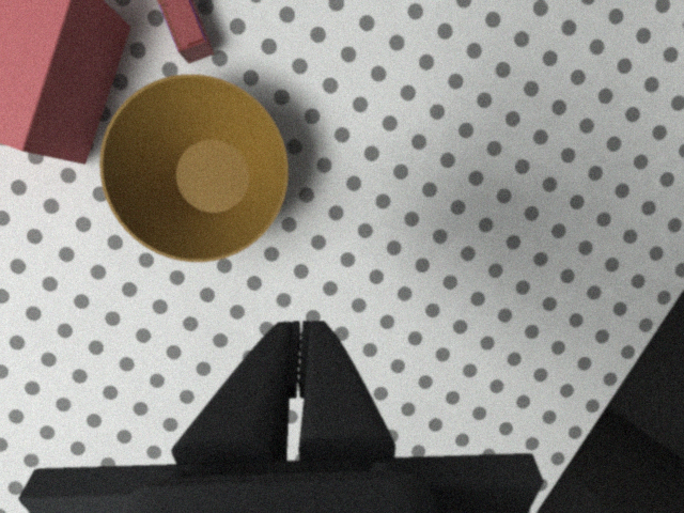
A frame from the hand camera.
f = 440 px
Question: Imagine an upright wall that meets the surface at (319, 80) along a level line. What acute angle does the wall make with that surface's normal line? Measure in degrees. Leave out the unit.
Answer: 0

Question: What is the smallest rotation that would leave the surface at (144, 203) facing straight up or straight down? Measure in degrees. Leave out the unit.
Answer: 57

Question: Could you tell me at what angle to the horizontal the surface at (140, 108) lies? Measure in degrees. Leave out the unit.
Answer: 59

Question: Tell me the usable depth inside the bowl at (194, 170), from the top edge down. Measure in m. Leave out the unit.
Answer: 0.038

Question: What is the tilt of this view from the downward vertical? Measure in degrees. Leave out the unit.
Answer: 6

